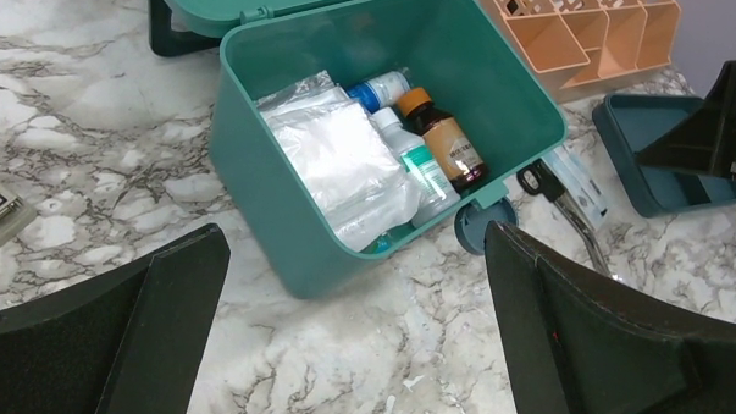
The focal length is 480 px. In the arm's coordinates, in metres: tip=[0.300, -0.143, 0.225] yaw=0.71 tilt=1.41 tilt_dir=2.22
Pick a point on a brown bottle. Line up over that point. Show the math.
Brown bottle: pixel (464, 167)
Going straight down, the gripper lands at: (245, 349)
Offset right in the picture ≈ 0.155 m
Offset up in the picture ≈ 0.149 m
Picture right, in the arm's axes = (cos(yaw), sin(yaw)) = (cos(0.71), sin(0.71)) = (0.758, 0.652)
Picture up, in the arm's axes = (-sin(yaw), cos(yaw)) = (-0.652, 0.758)
Move = offset right × picture right + offset up × picture up = 0.155 × (0.758, 0.652) + 0.149 × (-0.652, 0.758) = (0.020, 0.214) m
Goal = tip + move = (0.300, -0.143) + (0.020, 0.214) = (0.320, 0.071) m
Length of the move = √(0.020² + 0.214²) = 0.215 m
Lined up before moving (within 0.02 m)? 0.215 ≥ 0.02, so no
